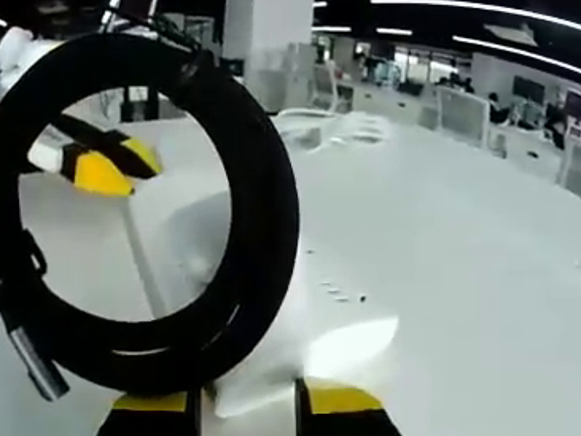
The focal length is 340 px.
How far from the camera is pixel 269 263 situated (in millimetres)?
90

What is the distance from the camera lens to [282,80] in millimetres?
4533

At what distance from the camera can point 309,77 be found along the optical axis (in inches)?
138.98

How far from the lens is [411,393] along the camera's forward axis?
0.138m

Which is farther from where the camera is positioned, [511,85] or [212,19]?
[212,19]

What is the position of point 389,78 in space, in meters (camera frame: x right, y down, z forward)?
(1.396, -1.916, 4.259)

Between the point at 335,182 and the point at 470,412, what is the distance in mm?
289

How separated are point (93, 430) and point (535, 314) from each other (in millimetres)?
283

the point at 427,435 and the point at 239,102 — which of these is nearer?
the point at 239,102

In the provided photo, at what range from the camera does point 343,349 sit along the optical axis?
13.2 cm

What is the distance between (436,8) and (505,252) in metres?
5.337

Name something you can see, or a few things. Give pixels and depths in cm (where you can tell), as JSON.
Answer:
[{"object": "coil", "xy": [137, 217]}, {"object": "white charger", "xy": [285, 357], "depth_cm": 11.6}]

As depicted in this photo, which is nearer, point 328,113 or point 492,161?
point 328,113

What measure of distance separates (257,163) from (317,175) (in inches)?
12.43

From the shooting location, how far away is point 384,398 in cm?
13.5

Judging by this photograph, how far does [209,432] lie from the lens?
113mm

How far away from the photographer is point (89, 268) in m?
0.191

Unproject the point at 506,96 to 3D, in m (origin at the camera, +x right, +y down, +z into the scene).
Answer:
(3.184, -1.776, 3.943)
